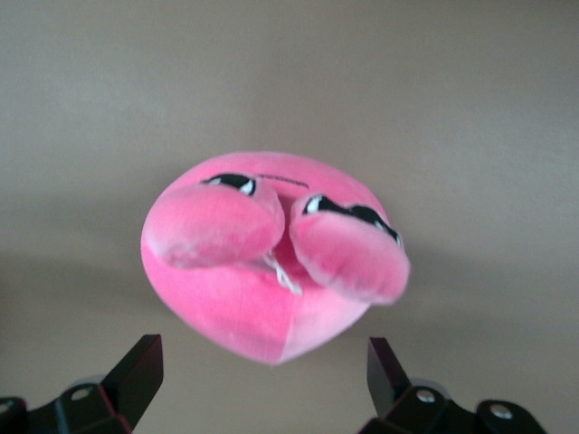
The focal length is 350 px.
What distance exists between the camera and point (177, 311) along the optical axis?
0.743ft

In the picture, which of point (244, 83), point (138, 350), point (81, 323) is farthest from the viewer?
point (81, 323)

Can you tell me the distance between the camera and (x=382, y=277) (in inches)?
5.53

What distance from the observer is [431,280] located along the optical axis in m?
0.335

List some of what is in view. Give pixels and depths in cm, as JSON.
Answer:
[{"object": "toy", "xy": [271, 253], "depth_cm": 15.9}]

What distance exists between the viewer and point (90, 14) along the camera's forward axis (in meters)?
0.304

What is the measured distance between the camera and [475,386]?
348mm

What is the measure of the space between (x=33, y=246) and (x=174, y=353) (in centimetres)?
16.6

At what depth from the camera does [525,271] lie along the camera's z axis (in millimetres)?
336

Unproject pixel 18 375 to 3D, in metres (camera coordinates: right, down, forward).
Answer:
(-0.266, 0.153, 0.338)

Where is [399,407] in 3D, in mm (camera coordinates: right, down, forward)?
(31, 55, 100)

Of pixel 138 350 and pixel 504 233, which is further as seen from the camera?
pixel 504 233

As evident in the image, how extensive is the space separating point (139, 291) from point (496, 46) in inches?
15.71

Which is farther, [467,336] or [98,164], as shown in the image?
[467,336]

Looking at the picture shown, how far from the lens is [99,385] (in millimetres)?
114

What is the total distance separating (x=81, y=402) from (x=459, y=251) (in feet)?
1.052

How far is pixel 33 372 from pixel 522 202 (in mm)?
499

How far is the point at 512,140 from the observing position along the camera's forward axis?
1.058 ft
